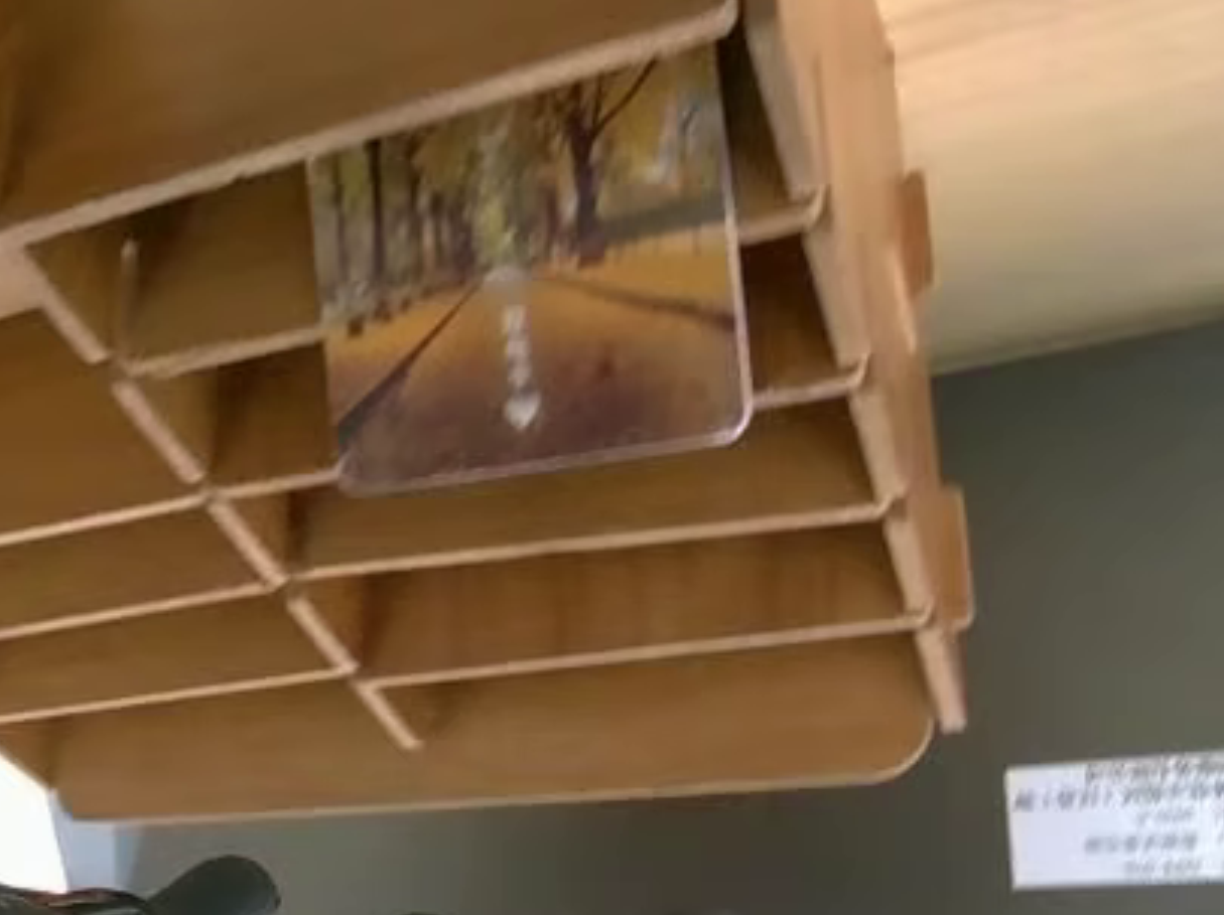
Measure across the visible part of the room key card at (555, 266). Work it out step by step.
Real size ~ 6.1 cm
Opposite edges: (315, 299), (735, 243)
Size in pixels = sqrt((735 - 315)**2 + (299 - 243)**2) = 424 px
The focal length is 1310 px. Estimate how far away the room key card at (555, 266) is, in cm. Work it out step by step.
Distance from the camera = focal length * real size / size in pixels = 1310 * 6.1 / 424 = 18.8 cm
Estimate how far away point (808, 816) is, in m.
0.333
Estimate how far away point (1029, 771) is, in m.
0.315
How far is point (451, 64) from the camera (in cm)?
16.1
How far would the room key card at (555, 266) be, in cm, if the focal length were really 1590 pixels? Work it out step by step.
Distance from the camera = focal length * real size / size in pixels = 1590 * 6.1 / 424 = 22.9 cm
